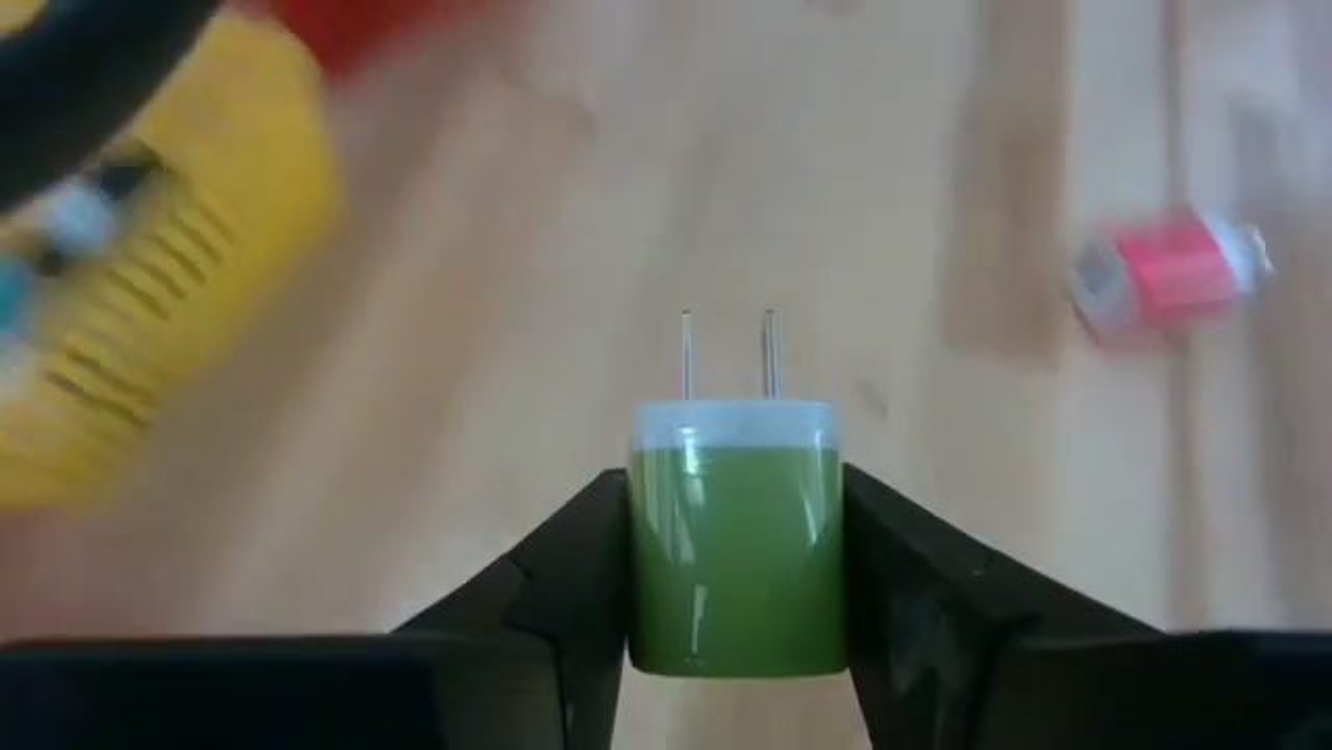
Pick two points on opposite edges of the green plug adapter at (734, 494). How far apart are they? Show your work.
Real size ≈ 2.7 cm
Edges: (631, 494), (841, 494)
Apparent size = 841 - 631 = 210 px
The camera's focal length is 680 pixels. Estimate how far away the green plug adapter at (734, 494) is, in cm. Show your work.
Distance from the camera = focal length · real size / apparent size = 680 · 2.7 / 210 = 8.7 cm
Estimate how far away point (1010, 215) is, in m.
0.234
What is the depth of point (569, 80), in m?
0.259
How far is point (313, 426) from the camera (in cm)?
20.2
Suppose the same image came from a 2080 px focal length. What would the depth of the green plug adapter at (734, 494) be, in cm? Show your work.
Distance from the camera = focal length · real size / apparent size = 2080 · 2.7 / 210 = 26.7 cm
